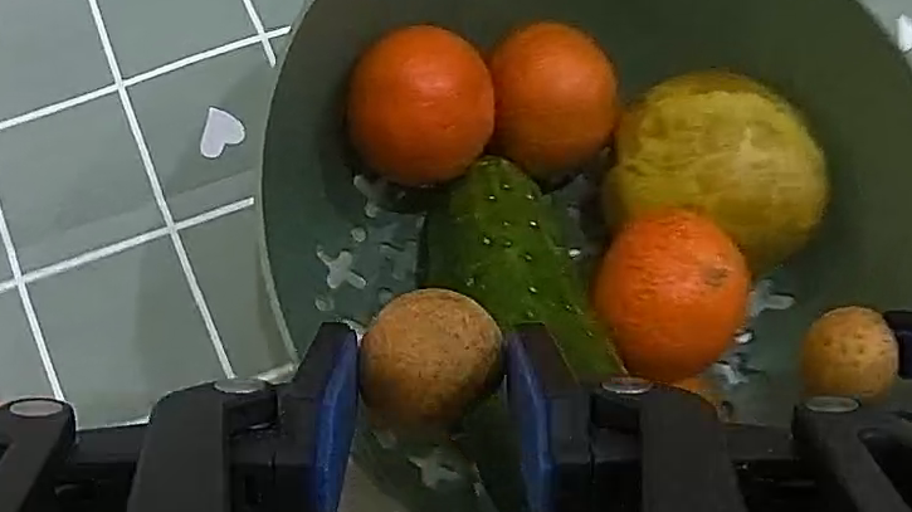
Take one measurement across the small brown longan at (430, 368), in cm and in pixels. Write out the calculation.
Physical size ≈ 2.5 cm
Opposite edges: (430, 288), (430, 433)
Apparent size = 433 - 288 = 145 px
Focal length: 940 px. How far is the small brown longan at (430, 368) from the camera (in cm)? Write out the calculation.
Depth = focal length · physical size / apparent size = 940 · 2.5 / 145 = 16.2 cm
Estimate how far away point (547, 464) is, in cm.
10.6
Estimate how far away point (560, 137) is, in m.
0.263
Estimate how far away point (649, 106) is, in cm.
26.2
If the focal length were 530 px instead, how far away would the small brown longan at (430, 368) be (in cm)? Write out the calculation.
Depth = focal length · physical size / apparent size = 530 · 2.5 / 145 = 9.1 cm
